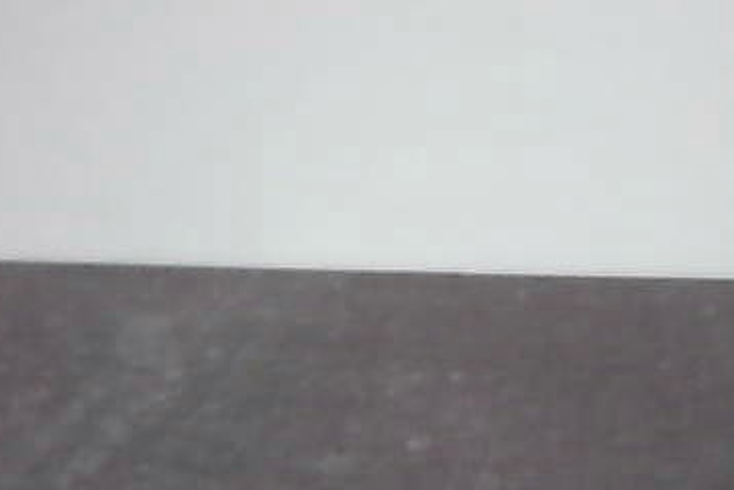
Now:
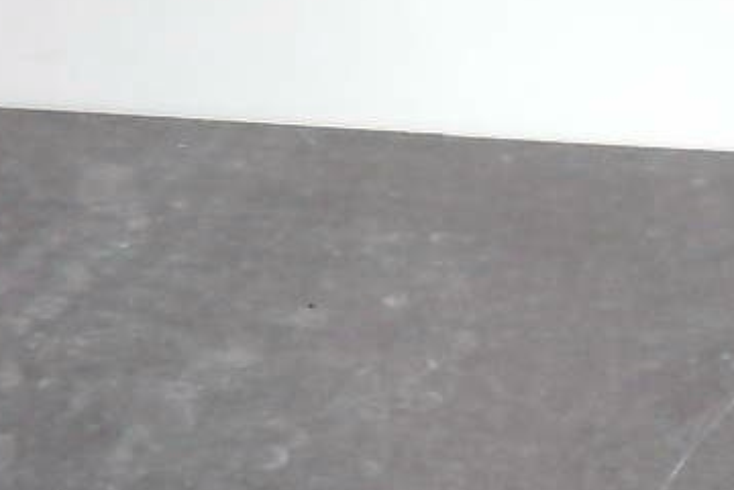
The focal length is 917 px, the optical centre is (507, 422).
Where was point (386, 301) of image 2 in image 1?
[410, 443]
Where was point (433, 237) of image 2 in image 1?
[454, 377]
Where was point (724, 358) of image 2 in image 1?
out of view
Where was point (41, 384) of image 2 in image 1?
out of view
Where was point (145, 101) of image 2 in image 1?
[182, 252]
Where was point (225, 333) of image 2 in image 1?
[257, 483]
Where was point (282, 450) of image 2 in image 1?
out of view
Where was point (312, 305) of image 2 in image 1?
[340, 450]
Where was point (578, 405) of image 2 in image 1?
out of view
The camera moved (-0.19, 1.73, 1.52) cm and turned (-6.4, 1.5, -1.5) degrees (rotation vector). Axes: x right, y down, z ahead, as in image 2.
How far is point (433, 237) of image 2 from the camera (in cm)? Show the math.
Match in image 1: (454, 377)
Lens distortion: small
Without the rotation = (454, 377) rotated by (6.4, -1.5, 1.5) degrees = (432, 271)
Disparity in y = 271 - 237 = 34 px
Pixels from centre = 271 - 422 = -151 px
Depth = (focal length * move down - pixels from centre * move ahead) / disparity = (917 * 1.73 - (-151) * 1.52) / 34 = (1586.41 - (-229.52)) / 34 = 1815.93 / 34 = 53.4 cm
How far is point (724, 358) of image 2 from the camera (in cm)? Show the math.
Match in image 1: out of view, so can't triangulate
Depth ≈ 43.0 cm
